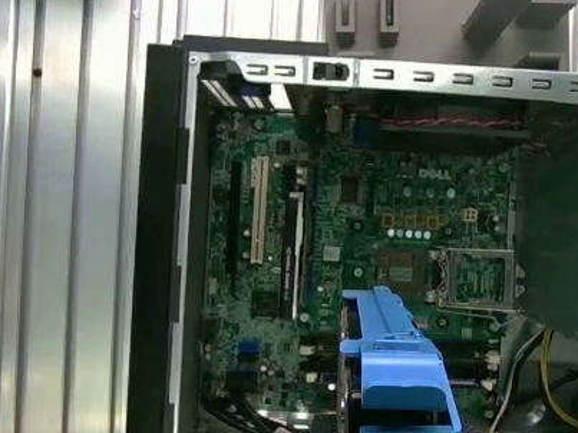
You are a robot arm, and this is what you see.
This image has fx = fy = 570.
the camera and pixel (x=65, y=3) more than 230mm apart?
yes

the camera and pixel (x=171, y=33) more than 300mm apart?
yes

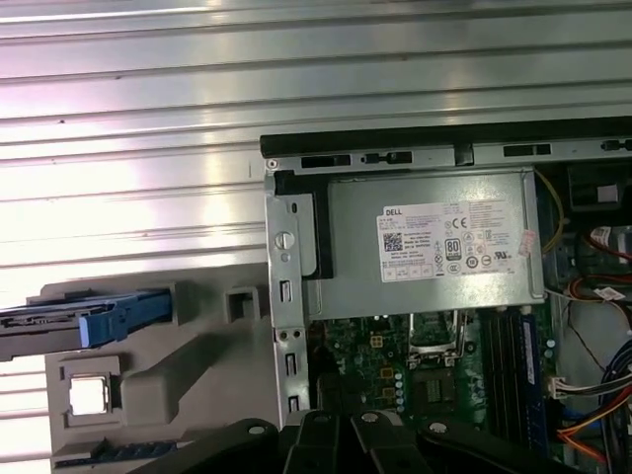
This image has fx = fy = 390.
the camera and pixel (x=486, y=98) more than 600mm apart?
no

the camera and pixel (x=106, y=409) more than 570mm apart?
no

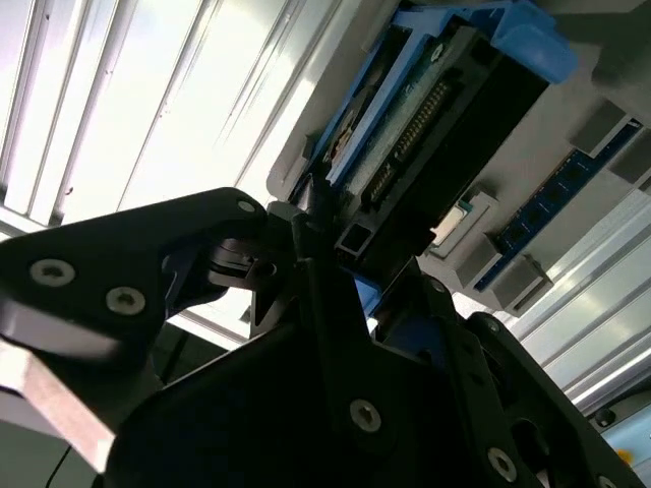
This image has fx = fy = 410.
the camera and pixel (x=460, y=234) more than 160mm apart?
yes

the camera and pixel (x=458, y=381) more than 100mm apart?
no

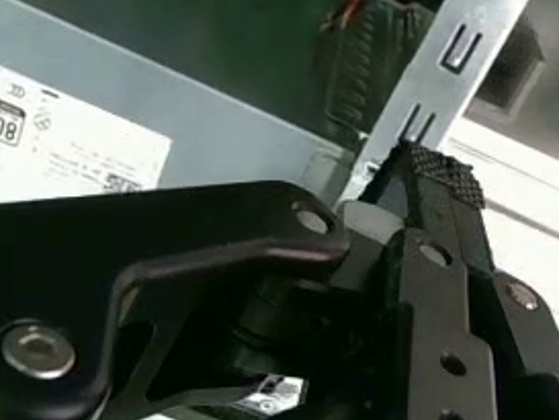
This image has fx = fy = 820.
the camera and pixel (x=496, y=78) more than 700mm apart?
no

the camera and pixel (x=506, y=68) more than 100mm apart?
yes

